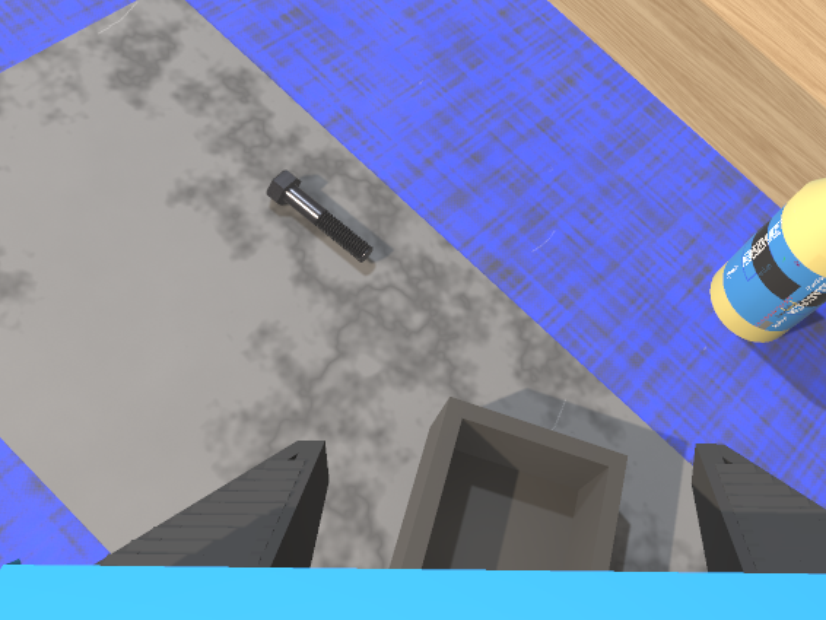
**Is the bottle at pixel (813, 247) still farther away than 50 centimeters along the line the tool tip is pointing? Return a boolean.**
false

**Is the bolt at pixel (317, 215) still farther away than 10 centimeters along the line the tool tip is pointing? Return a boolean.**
true

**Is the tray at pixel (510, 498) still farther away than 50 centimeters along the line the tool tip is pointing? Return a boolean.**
false

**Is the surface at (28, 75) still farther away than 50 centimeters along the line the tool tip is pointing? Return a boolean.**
false

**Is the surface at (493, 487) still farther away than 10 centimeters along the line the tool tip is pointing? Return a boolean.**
true

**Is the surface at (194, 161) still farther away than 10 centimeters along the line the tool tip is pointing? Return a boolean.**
true

